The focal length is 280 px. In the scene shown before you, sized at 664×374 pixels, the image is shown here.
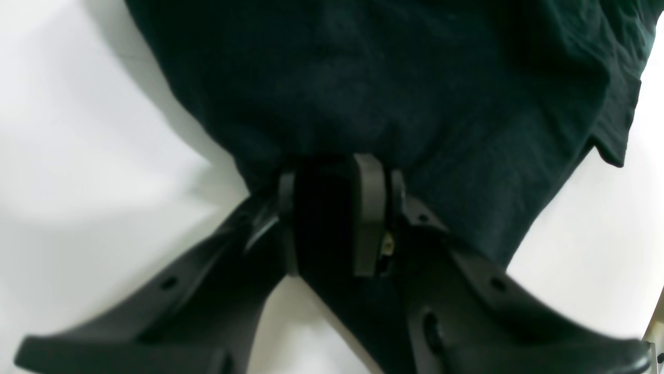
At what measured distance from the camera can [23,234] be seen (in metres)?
0.093

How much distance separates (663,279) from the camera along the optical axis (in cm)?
21.2

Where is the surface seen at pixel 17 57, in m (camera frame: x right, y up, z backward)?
(-0.110, 0.046, -0.094)

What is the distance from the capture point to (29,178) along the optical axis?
3.71 inches

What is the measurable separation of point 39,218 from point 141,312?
0.259ft

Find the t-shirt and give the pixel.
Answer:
(415, 78)

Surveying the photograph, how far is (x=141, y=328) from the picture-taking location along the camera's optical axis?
0.049 meters

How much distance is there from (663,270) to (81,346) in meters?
0.342

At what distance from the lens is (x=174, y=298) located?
0.181ft

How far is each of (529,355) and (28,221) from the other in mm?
144

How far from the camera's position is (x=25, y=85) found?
95 mm

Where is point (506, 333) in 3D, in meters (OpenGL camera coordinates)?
(0.030, -0.026, -0.050)

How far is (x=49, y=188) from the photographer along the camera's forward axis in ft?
0.315

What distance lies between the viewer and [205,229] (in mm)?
110
